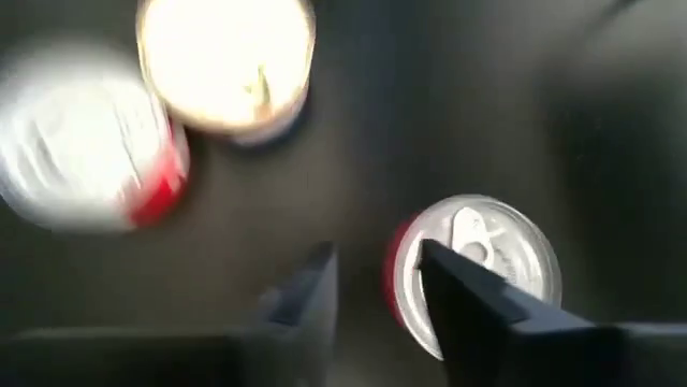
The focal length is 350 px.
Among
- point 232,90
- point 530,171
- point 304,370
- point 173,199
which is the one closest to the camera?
point 304,370

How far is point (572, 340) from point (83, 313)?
232mm

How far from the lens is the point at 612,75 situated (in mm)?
247

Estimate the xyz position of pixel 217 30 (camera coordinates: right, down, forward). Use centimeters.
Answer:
(-6.7, -8.4, 17.9)

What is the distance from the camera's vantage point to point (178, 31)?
175 mm

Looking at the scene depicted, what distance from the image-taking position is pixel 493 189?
225 millimetres

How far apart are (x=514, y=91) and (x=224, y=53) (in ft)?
0.613

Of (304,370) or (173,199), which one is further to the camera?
(173,199)

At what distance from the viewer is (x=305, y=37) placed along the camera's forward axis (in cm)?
18.3

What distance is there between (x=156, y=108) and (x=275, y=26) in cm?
7.5

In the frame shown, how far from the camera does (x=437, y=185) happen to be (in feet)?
0.727

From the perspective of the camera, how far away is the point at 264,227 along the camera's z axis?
20.7 cm

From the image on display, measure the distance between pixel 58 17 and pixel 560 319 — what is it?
0.955 ft

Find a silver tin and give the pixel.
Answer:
(516, 254)

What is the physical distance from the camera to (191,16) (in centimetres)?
17.7

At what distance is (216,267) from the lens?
201mm

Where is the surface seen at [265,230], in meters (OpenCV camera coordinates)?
(-0.049, 0.021, 0.206)

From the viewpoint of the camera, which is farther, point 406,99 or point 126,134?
point 406,99
